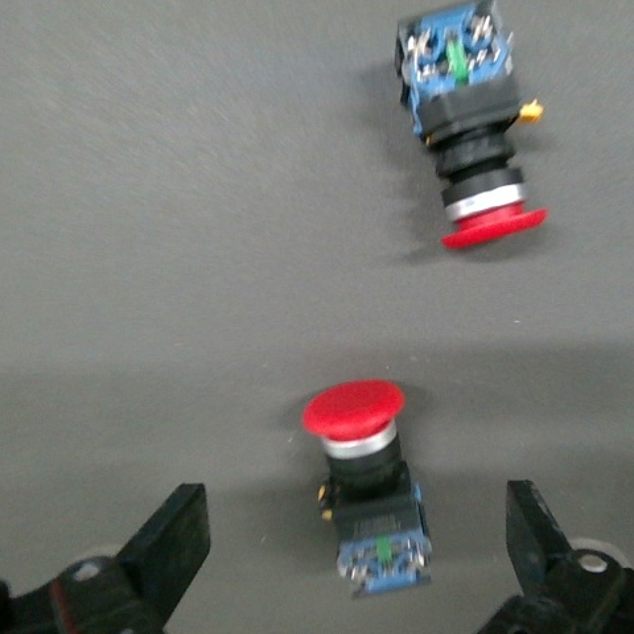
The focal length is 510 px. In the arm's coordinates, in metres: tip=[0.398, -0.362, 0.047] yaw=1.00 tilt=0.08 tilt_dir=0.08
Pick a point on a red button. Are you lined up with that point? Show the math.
Red button: pixel (362, 464)
Going straight down, the gripper lands at: (359, 478)
Gap right in the image ≈ 0.001 m
Gap up in the image ≈ 0.006 m
Image right, in the arm's axes = (cos(yaw), sin(yaw)) = (cos(1.00), sin(1.00)) = (0.540, 0.841)
Image up, in the arm's axes = (-sin(yaw), cos(yaw)) = (-0.841, 0.540)
Move = gap right × image right + gap up × image up = 0.001 × (0.540, 0.841) + 0.006 × (-0.841, 0.540) = (-0.005, 0.004) m
Goal = tip + move = (0.398, -0.362) + (-0.005, 0.004) = (0.393, -0.358) m
Distance to move = √((-0.005)² + 0.004²) = 0.006 m
Lined up (within 0.02 m)? 0.006 < 0.02, so yes
